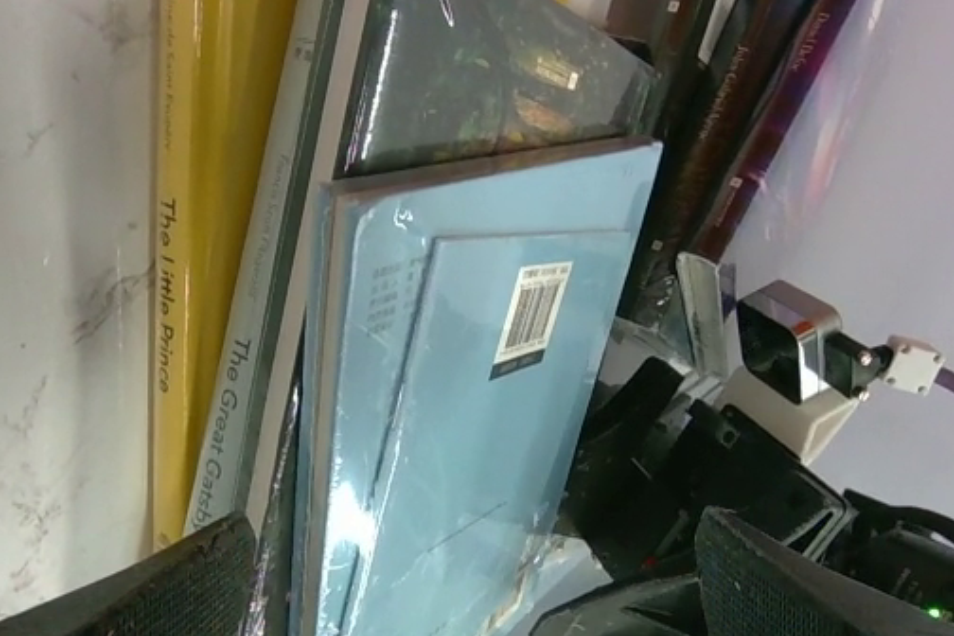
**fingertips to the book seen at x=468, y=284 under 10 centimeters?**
Yes

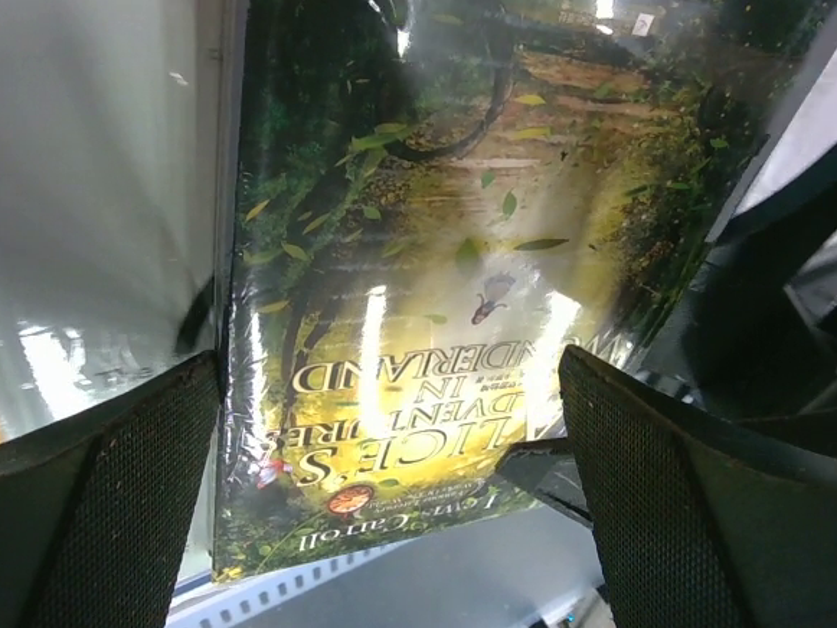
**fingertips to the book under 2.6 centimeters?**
No

